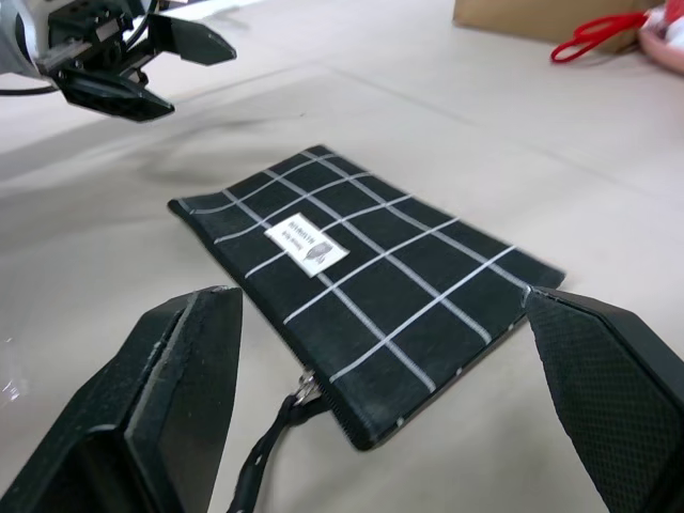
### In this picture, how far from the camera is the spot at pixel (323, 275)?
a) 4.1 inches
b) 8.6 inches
b

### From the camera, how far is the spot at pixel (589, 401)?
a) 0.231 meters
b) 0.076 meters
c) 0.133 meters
b

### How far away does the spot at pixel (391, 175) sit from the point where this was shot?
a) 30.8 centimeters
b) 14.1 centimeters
a

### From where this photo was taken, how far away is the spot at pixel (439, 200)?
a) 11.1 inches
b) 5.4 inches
a

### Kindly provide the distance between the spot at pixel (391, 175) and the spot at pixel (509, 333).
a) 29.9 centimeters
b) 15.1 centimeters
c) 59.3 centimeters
b

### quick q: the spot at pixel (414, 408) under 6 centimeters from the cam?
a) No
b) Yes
a

